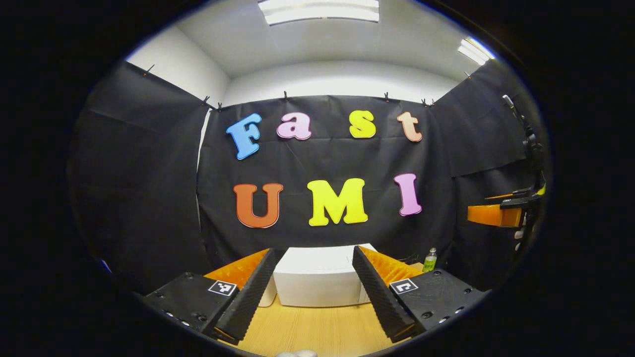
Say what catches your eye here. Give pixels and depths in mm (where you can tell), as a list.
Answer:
- microwave (320, 277): 413 mm
- worktop (318, 329)

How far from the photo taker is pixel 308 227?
2.798ft

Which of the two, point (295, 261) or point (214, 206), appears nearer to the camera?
point (295, 261)

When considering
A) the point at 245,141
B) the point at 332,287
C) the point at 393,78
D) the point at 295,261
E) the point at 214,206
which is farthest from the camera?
the point at 393,78

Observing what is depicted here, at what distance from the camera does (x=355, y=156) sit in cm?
93.0

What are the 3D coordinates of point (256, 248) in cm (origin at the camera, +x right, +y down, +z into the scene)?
(-34.7, 44.4, 80.8)

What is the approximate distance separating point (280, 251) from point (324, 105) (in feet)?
3.619

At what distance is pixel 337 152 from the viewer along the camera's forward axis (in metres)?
0.927

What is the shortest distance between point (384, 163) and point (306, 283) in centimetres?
84.4

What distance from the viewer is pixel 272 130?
94.3 centimetres

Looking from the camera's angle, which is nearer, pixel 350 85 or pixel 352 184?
pixel 352 184

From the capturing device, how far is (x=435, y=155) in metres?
0.854

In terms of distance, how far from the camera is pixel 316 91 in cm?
104.7

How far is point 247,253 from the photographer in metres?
0.792

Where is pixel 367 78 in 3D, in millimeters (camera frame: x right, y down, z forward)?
(509, -1138, 1178)

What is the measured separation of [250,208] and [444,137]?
55.01 inches

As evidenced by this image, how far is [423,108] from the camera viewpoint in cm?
95.9

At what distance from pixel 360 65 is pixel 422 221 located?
178.0cm
